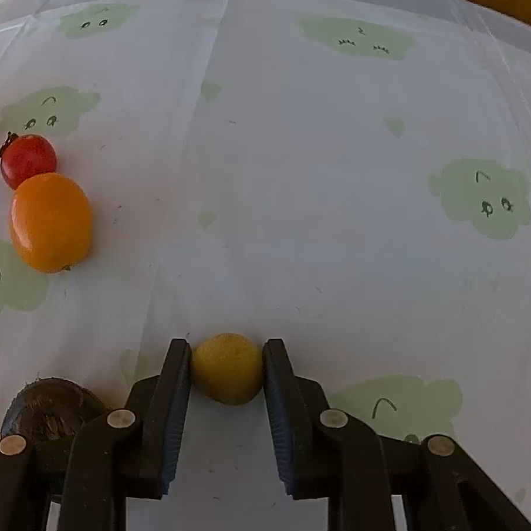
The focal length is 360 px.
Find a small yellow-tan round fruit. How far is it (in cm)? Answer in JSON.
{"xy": [228, 369], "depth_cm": 10.6}
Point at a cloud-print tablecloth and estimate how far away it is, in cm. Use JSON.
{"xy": [351, 196], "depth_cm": 14.0}
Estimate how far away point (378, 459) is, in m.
0.061
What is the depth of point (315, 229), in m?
0.136
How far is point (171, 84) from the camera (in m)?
0.169
